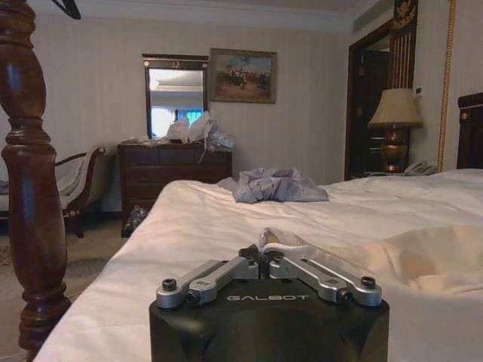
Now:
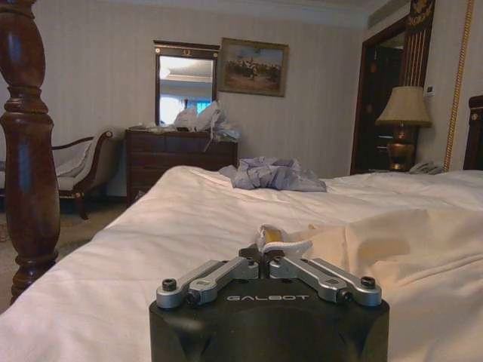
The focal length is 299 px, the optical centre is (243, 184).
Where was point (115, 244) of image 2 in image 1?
[132, 279]
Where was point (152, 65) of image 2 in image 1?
[141, 79]
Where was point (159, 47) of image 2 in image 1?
[148, 60]
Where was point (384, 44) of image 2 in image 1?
[370, 47]
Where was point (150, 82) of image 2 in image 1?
[140, 95]
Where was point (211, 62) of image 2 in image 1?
[201, 72]
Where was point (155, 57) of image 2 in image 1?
[144, 70]
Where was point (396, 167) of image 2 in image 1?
[391, 168]
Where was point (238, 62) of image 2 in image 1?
[228, 71]
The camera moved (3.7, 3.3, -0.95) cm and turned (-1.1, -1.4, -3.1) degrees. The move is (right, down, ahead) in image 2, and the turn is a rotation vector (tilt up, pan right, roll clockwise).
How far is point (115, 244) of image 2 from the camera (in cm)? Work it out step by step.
Match in image 1: (132, 279)
Lens distortion: small
Corrected for the turn = (132, 279) rotated by (1.1, 1.4, 3.1) degrees = (136, 266)
Disparity in y = 266 - 244 = 22 px
Pixels from centre = 266 - 184 = 82 px
Depth = (focal length * move down - pixels from centre * move ahead) / disparity = (299 * 3.3 - 82 * (-0.95)) / 22 = (986.7 - (-77.9)) / 22 = 1064.6 / 22 = 48.4 cm
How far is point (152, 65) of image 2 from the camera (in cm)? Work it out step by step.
Match in image 1: (141, 79)
Lens distortion: small
Corrected for the turn = (141, 79) rotated by (1.1, 1.4, 3.1) degrees = (154, 68)
Disparity in y = 68 - 65 = 3 px, too small to triangulate
Estimated depth: about 326.9 cm
